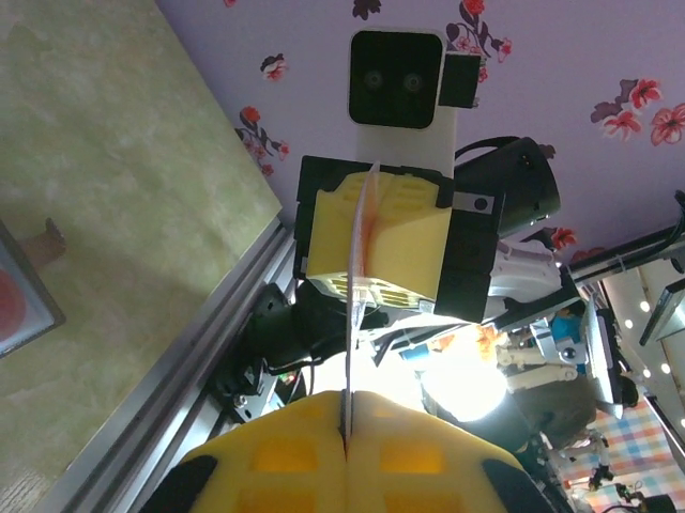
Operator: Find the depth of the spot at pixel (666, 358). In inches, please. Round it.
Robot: 158 inches
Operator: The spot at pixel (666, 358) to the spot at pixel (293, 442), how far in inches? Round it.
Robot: 202 inches
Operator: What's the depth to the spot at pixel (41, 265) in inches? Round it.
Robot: 12 inches
